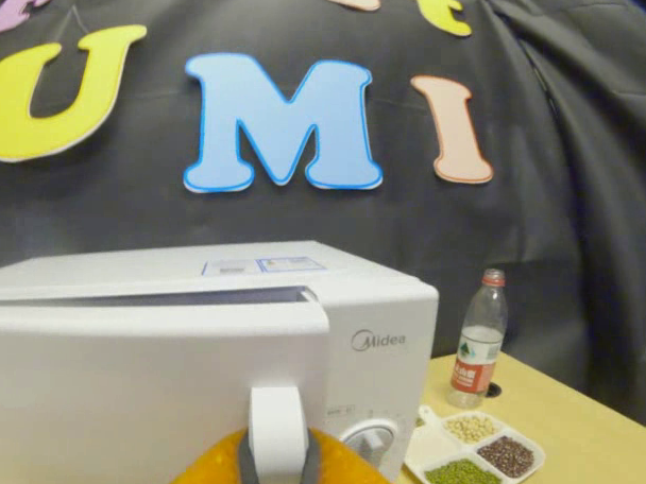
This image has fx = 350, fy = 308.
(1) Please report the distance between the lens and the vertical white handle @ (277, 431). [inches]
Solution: Along the camera's viewing axis, the vertical white handle @ (277, 431) is 5 in out.
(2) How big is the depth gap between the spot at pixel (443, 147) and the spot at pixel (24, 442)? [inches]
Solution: Relative to the spot at pixel (24, 442), the spot at pixel (443, 147) is further back by 24 in.
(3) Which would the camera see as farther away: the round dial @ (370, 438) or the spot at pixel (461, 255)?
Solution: Looking at the round dial @ (370, 438) and the spot at pixel (461, 255), the one further back is the spot at pixel (461, 255).
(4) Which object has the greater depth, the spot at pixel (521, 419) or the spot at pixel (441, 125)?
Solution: In this photo, of the spot at pixel (521, 419) and the spot at pixel (441, 125), the more distant one is the spot at pixel (441, 125).
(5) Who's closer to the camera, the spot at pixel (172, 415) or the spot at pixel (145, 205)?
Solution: Between the spot at pixel (172, 415) and the spot at pixel (145, 205), the one that comes first in depth is the spot at pixel (172, 415).
